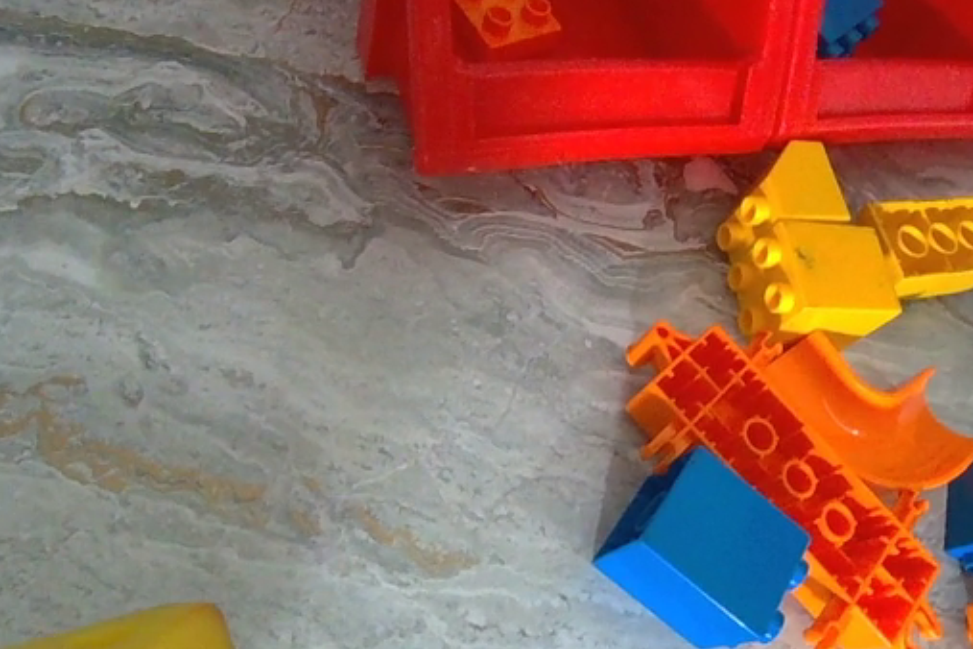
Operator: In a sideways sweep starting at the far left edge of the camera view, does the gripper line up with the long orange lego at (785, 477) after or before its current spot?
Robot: After
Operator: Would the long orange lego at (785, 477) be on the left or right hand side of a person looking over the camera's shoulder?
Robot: Right
